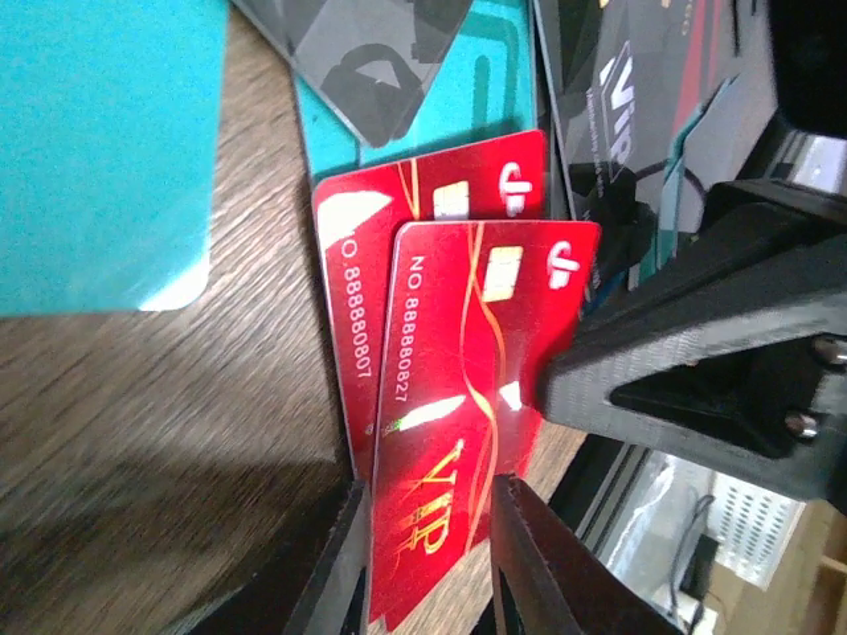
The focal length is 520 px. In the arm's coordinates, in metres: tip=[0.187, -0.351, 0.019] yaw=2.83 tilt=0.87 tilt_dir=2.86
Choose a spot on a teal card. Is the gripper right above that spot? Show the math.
Teal card: at (106, 146)
Spot straight below the gripper: (391, 486)
Gap right in the picture ≈ -0.036 m
Gap up in the picture ≈ 0.066 m
Picture right, in the arm's axes = (cos(yaw), sin(yaw)) = (cos(2.83), sin(2.83)) = (-0.952, 0.307)
Picture up, in the arm's axes = (-sin(yaw), cos(yaw)) = (-0.307, -0.952)
Move = gap right × picture right + gap up × picture up = -0.036 × (-0.952, 0.307) + 0.066 × (-0.307, -0.952) = (0.014, -0.074) m
Target = tip + move = (0.187, -0.351) + (0.014, -0.074) = (0.201, -0.425) m
Length of the move = √(0.014² + (-0.074)²) = 0.075 m
Lined up (within 0.02 m)? 0.075 ≥ 0.02, so no
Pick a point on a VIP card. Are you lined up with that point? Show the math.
VIP card: at (457, 397)
Spot straight below the gripper: (391, 486)
Gap right in the picture ≈ 0.018 m
Gap up in the picture ≈ 0.013 m
Picture right, in the arm's axes = (cos(yaw), sin(yaw)) = (cos(2.83), sin(2.83)) = (-0.952, 0.307)
Picture up, in the arm's axes = (-sin(yaw), cos(yaw)) = (-0.307, -0.952)
Move = gap right × picture right + gap up × picture up = 0.018 × (-0.952, 0.307) + 0.013 × (-0.307, -0.952) = (-0.021, -0.007) m
Target = tip + move = (0.187, -0.351) + (-0.021, -0.007) = (0.166, -0.358) m
Length of the move = √((-0.021)² + (-0.007)²) = 0.022 m
Lined up (within 0.02 m)? 0.022 ≥ 0.02, so no
